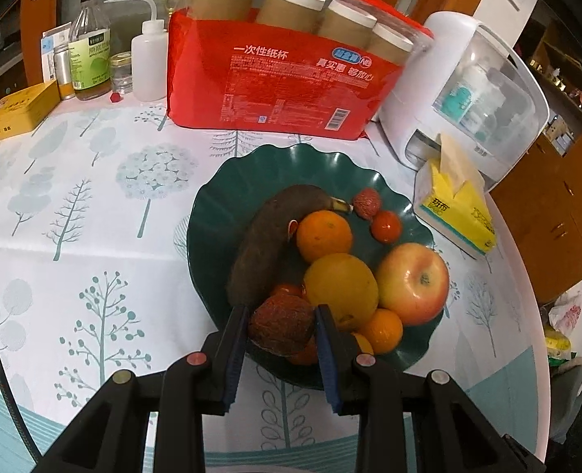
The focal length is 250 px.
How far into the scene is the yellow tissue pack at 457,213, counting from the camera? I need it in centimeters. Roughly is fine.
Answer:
28 cm
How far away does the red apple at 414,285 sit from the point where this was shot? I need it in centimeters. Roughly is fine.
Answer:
17 cm
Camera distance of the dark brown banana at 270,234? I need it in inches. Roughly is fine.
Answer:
7 in
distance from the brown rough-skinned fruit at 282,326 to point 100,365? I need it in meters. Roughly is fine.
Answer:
0.14 m
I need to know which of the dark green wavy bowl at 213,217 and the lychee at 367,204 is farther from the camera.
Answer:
The lychee
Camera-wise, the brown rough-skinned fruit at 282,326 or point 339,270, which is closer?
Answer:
The brown rough-skinned fruit at 282,326
